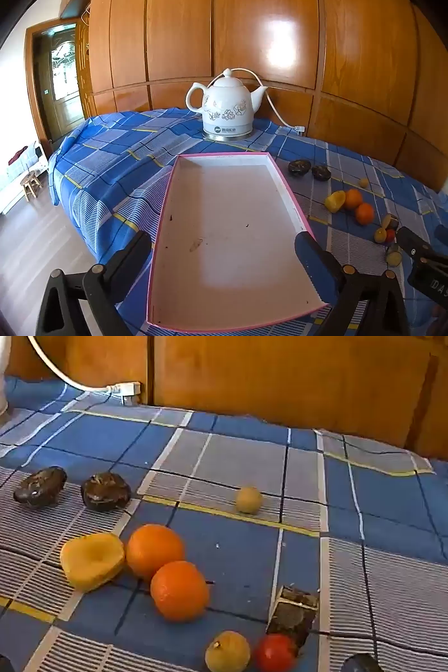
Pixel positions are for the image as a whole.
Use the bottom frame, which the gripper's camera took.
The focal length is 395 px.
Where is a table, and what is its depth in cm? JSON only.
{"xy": [410, 501], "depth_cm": 37.7}
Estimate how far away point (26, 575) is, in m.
0.272
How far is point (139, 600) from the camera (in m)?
0.265
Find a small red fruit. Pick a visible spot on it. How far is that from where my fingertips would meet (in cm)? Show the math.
Where the fingertips would meet: at (180, 646), depth ≈ 12.9 cm
Small red fruit: at (275, 653), depth ≈ 21.4 cm
Forward = object depth - fingertip depth = 21.4 - 12.9 = 8.5 cm
Right of the fingertips ≈ 5.5 cm
Down from the fingertips ≈ 2.9 cm
Distance = sqrt(forward^2 + right^2 + down^2) = sqrt(8.5^2 + 5.5^2 + 2.9^2) = 10.5 cm
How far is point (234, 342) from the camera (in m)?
0.469
